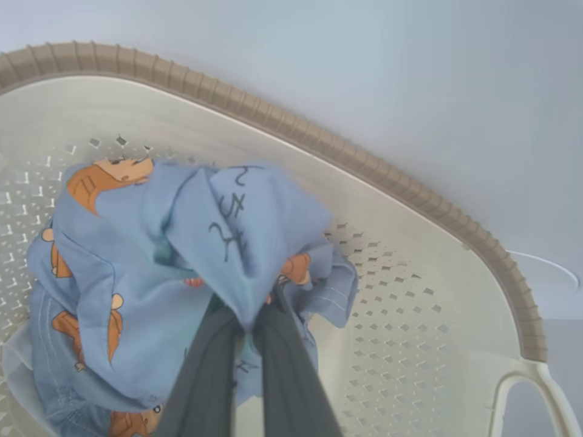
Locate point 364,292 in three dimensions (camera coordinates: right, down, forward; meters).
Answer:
(0.055, 0.056, 0.233)

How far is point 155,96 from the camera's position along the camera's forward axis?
0.386 ft

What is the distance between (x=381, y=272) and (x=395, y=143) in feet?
0.334

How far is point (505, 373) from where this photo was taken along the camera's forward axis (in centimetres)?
15.8

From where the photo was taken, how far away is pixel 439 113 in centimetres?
11.4

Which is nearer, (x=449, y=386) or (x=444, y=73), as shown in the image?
(x=444, y=73)

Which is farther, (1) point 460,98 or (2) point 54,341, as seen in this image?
(2) point 54,341

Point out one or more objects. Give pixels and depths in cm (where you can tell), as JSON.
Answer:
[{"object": "blue clothes", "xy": [130, 255]}, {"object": "cream perforated plastic basket", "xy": [415, 315], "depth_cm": 20.4}]

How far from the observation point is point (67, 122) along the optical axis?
0.124m

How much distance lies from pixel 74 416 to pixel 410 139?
0.784 feet

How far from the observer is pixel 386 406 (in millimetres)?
208

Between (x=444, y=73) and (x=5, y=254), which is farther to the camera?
(x=5, y=254)

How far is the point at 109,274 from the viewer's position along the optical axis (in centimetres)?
11.8

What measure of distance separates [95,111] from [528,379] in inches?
9.50

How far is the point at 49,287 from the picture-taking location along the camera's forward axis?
5.33 inches

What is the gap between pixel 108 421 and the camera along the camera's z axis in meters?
0.170

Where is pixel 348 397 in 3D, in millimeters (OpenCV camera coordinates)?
(44, 138, 234)

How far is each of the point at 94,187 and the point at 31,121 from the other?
0.045 meters
